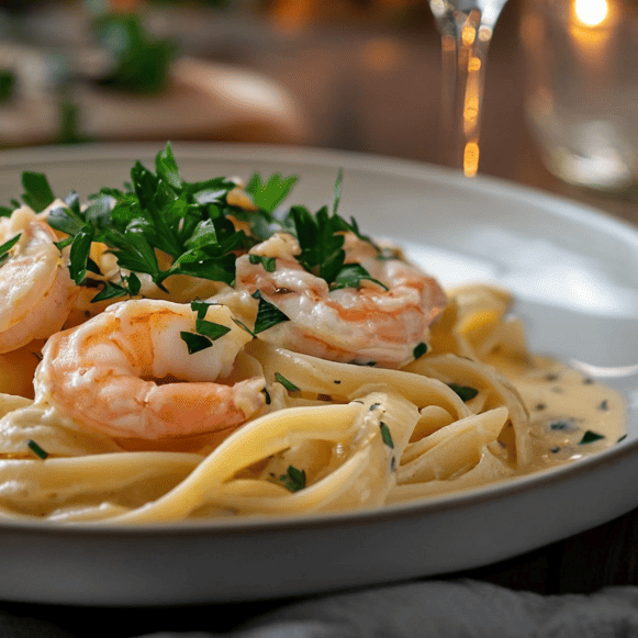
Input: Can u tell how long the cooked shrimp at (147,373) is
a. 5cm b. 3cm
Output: a.
